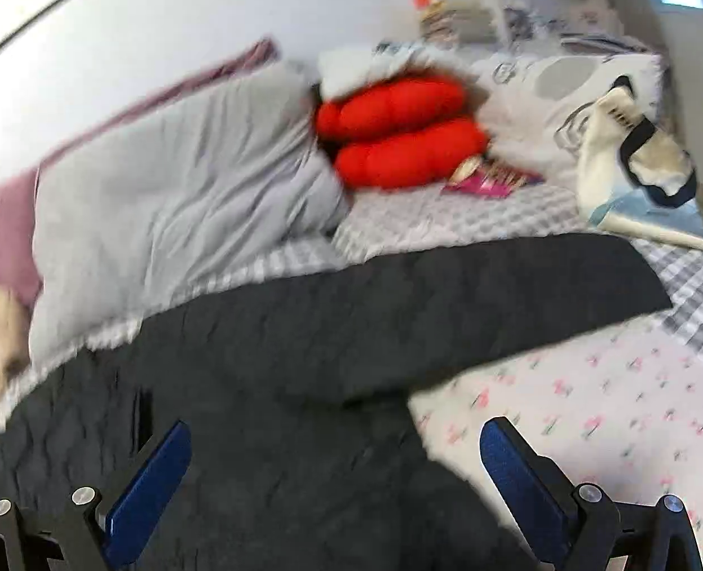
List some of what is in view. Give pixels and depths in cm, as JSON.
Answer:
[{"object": "sheet", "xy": [617, 404], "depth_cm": 18.4}]

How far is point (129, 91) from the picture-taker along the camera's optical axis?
2.481 feet

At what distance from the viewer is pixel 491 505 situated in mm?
192

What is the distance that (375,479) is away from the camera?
0.750 feet

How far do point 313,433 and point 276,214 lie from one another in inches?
17.85

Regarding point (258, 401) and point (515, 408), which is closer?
point (515, 408)

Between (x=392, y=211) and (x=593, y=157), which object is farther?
(x=392, y=211)

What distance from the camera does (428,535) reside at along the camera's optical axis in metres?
0.173

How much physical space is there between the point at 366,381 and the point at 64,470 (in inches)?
14.63

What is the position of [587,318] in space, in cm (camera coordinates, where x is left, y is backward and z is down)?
(-20.8, -25.6, 2.4)

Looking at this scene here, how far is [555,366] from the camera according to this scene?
231mm

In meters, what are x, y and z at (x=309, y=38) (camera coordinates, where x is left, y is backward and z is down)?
(0.120, -0.885, -0.775)

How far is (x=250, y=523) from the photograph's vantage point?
21.8cm

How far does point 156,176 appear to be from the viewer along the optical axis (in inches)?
25.32

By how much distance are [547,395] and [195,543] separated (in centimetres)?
29.8

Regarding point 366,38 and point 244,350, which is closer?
point 244,350

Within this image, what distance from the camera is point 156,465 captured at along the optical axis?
0.243 feet

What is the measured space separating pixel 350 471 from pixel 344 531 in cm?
5.6
